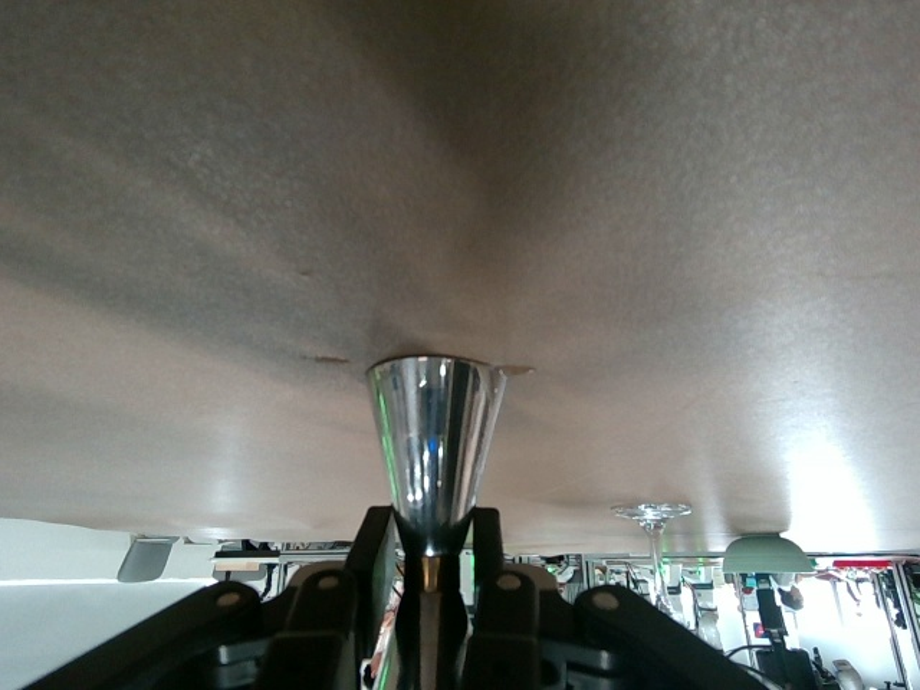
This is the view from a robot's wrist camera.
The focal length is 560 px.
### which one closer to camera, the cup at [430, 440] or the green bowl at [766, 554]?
I'd say the cup.

